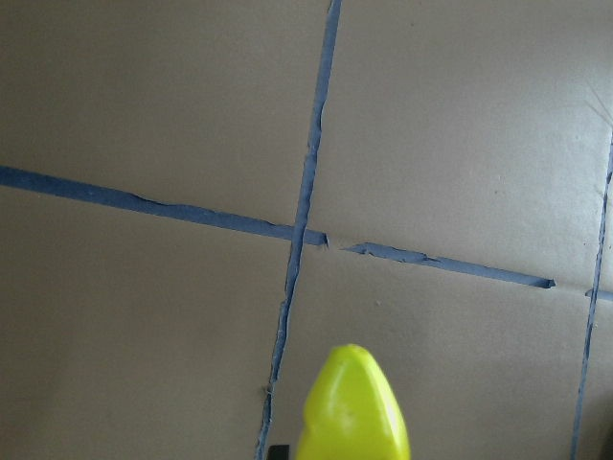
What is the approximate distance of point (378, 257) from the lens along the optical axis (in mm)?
353

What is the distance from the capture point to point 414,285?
1.223 ft

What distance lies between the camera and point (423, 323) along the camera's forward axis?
14.94 inches

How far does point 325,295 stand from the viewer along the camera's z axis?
12.96 inches

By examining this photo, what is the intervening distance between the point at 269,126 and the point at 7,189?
15.7 cm

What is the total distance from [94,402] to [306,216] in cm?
17.5

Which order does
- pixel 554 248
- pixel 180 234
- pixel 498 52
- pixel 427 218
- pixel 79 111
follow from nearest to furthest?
1. pixel 79 111
2. pixel 180 234
3. pixel 427 218
4. pixel 498 52
5. pixel 554 248

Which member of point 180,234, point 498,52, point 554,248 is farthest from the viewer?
point 554,248

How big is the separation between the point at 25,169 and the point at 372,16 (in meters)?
0.26

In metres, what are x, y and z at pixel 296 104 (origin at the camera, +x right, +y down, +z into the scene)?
(-0.007, -0.090, 0.313)

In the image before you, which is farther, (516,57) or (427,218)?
(516,57)

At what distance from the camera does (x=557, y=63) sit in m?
0.46

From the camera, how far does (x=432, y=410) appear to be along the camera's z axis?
388 millimetres

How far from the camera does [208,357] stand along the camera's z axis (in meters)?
0.29

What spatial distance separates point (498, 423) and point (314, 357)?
23.0 cm

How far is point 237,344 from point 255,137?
138 mm

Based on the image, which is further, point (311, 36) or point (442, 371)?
point (442, 371)

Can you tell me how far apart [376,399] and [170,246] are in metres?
0.16

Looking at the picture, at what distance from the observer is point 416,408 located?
0.38m

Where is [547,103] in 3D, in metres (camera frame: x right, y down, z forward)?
(0.247, -0.133, 0.456)

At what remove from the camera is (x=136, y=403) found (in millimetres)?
265

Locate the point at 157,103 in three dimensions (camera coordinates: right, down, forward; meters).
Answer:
(-0.089, -0.077, 0.266)

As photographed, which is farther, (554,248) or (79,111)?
(554,248)
